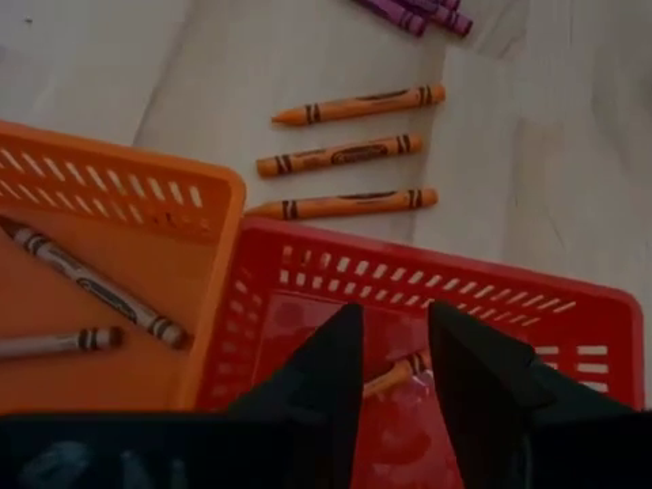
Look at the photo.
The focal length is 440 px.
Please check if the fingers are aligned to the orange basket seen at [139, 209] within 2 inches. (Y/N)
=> N
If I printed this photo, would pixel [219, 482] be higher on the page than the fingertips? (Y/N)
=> N
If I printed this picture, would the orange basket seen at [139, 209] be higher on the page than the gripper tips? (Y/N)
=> Y
